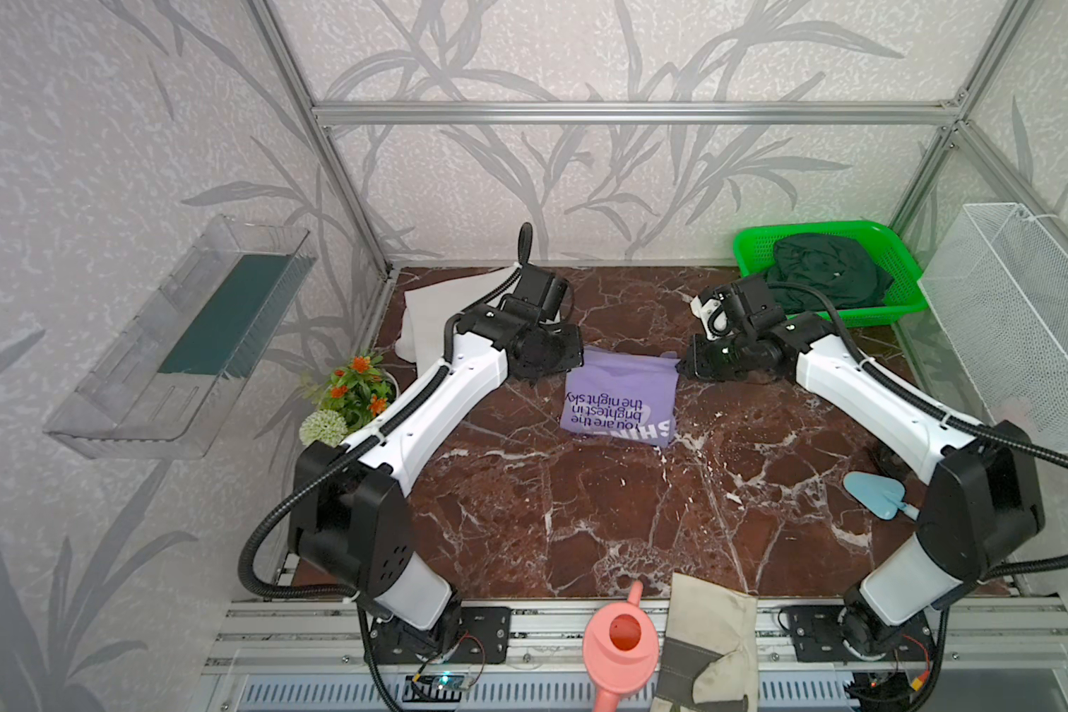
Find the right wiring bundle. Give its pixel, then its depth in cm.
(883, 698), 74.0 cm
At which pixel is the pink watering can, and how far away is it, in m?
(621, 645), 0.642 m
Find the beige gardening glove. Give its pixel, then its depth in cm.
(708, 681), 70.4 cm
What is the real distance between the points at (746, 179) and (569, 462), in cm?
69.0
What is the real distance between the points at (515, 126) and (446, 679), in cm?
92.0
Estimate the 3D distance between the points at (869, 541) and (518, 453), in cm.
60.3
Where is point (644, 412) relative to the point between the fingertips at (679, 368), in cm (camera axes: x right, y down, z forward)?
-5.5, 8.0, 3.3
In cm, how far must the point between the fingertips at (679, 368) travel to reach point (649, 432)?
13.3
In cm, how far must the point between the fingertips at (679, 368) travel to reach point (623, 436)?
16.4
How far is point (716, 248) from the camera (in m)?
1.258
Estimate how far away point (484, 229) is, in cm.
121.4
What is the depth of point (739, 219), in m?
1.203
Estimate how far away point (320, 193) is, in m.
1.035
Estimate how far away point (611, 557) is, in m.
0.822
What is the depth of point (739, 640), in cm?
74.0
